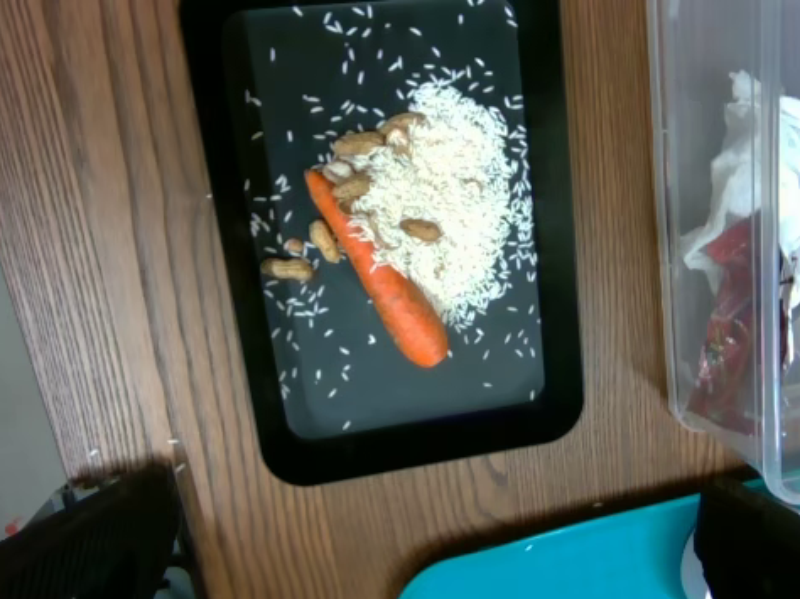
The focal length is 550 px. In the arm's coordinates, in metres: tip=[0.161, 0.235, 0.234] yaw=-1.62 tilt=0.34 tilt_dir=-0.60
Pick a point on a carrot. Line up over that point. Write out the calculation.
Carrot: at (412, 323)
Where the gripper would land: (365, 297)
Gap right in the image ≈ 0.025 m
Gap up in the image ≈ -0.012 m
Image right, in the arm's axes = (cos(yaw), sin(yaw)) = (cos(-1.62), sin(-1.62)) = (-0.049, -0.999)
Image up, in the arm's axes = (-sin(yaw), cos(yaw)) = (0.999, -0.049)
Move = gap right * image right + gap up * image up = 0.025 * (-0.049, -0.999) + (-0.012) * (0.999, -0.049) = (-0.013, -0.024) m
Target = tip + move = (0.161, 0.235) + (-0.013, -0.024) = (0.148, 0.211) m
Distance to move = sqrt((-0.013)^2 + (-0.024)^2) = 0.027 m
Lined up before the move (within 0.02 m)? 0.027 >= 0.02, so no
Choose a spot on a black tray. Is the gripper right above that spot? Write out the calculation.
Black tray: at (409, 415)
Where the gripper would land: (365, 297)
Gap right in the image ≈ 0.026 m
Gap up in the image ≈ -0.076 m
Image right, in the arm's axes = (cos(yaw), sin(yaw)) = (cos(-1.62), sin(-1.62)) = (-0.049, -0.999)
Image up, in the arm's axes = (-sin(yaw), cos(yaw)) = (0.999, -0.049)
Move = gap right * image right + gap up * image up = 0.026 * (-0.049, -0.999) + (-0.076) * (0.999, -0.049) = (-0.077, -0.022) m
Target = tip + move = (0.161, 0.235) + (-0.077, -0.022) = (0.084, 0.213) m
Distance to move = sqrt((-0.077)^2 + (-0.022)^2) = 0.080 m
Lined up (within 0.02 m)? 0.080 >= 0.02, so no
